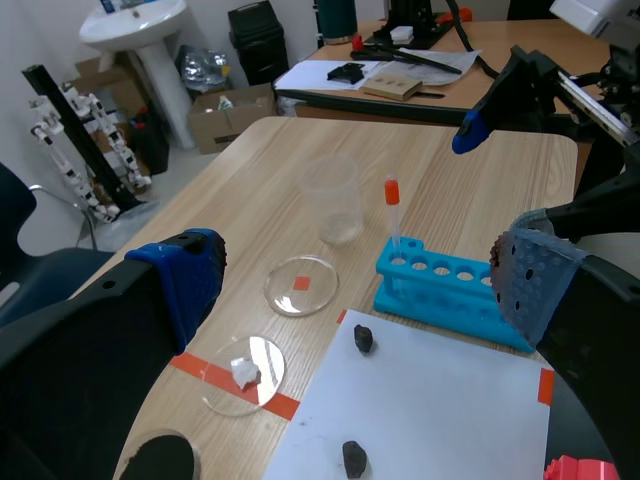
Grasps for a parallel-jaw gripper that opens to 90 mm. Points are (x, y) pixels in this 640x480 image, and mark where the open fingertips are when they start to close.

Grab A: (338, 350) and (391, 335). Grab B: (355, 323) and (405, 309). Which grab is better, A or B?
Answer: A

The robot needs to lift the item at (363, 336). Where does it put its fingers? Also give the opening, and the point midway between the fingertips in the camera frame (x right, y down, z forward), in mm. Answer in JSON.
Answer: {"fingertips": [[345, 341], [383, 343]], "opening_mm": 39, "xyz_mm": [42, 99, 409]}

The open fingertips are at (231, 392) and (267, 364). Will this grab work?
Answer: Yes

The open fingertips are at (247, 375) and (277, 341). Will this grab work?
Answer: No

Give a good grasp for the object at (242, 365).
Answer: [[226, 386], [264, 359]]

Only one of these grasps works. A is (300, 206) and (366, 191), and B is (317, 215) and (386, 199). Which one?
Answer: A

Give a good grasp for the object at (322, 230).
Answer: [[297, 196], [366, 182]]

